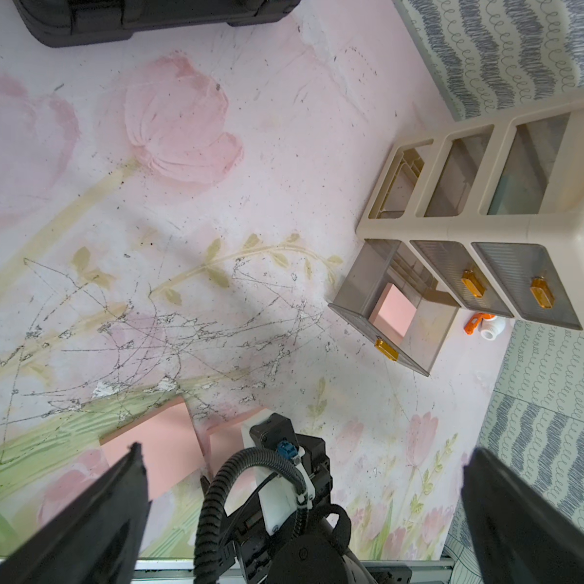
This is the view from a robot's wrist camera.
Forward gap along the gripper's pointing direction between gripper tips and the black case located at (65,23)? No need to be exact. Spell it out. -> Twenty centimetres
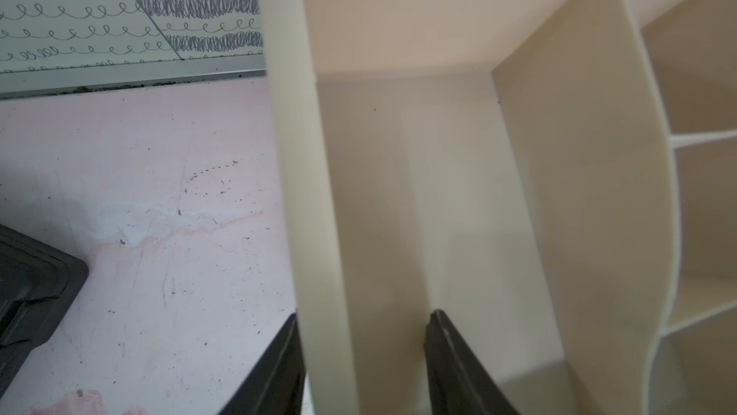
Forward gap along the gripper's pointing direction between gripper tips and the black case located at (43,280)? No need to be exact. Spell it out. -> Ten centimetres
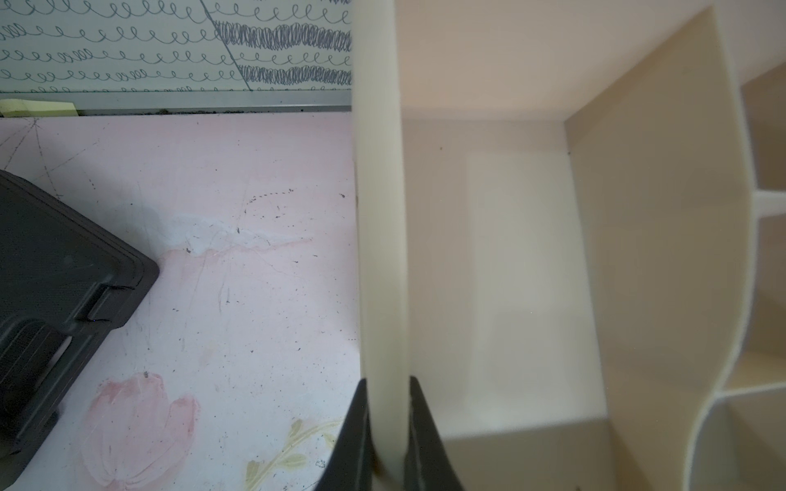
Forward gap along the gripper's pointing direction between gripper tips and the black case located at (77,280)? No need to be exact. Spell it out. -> Fourteen centimetres
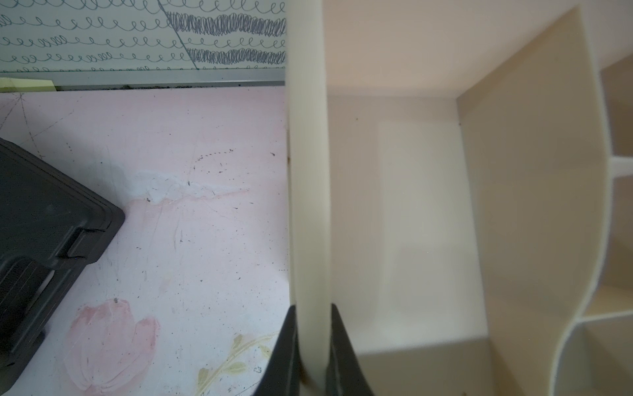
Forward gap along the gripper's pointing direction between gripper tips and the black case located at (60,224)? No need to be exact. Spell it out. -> Thirteen centimetres
